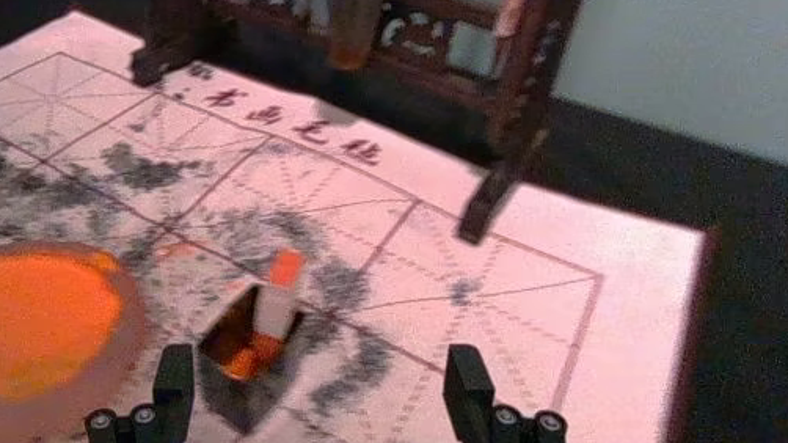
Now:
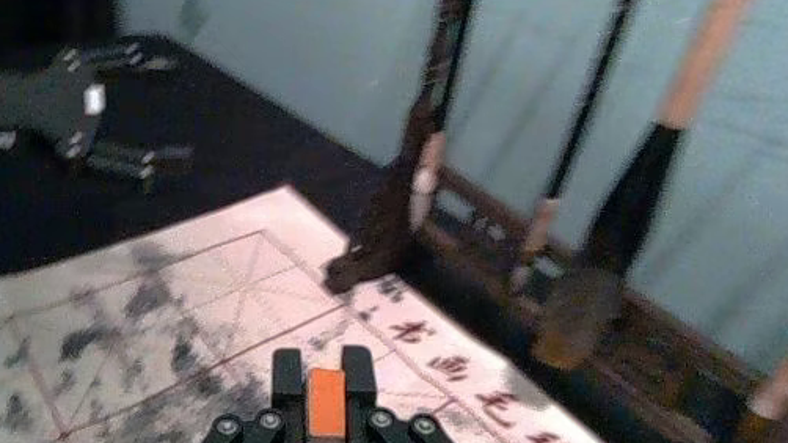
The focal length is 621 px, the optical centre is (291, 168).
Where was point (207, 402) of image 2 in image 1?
[35, 196]
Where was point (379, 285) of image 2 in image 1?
[187, 70]
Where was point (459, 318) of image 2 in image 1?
[267, 77]
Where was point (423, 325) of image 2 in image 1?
[235, 91]
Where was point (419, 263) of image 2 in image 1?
[223, 47]
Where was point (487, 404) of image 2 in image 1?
[303, 132]
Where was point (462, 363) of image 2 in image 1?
[276, 110]
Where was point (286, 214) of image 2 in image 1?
[82, 33]
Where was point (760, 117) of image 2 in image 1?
out of view
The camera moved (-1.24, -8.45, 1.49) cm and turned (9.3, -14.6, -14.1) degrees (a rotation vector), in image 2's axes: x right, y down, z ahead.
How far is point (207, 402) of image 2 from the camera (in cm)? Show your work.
Match in image 1: (35, 196)
Lens distortion: small
Without the rotation = (35, 196) rotated by (-9.3, 14.6, 14.1) degrees = (192, 251)
Disparity in y = 251 - 402 = -151 px
Pixels from centre = 251 - 168 = 83 px
Depth = (focal length * move down - pixels from centre * move ahead) / disparity = (621 * (-8.45) - 83 * 1.49) / (-151) = (-5247.45 - 123.67) / (-151) = -5371.12 / (-151) = 35.6 cm
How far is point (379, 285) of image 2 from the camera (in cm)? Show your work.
Match in image 1: (187, 70)
Lens distortion: small
Without the rotation = (187, 70) rotated by (-9.3, 14.6, 14.1) degrees = (360, 169)
Disparity in y = 169 - 285 = -116 px
Pixels from centre = 169 - 168 = 1 px
Depth = (focal length * move down - pixels from centre * move ahead) / disparity = (621 * (-8.45) - 1 * 1.49) / (-116) = (-5247.45 - 1.49) / (-116) = -5248.94 / (-116) = 45.2 cm
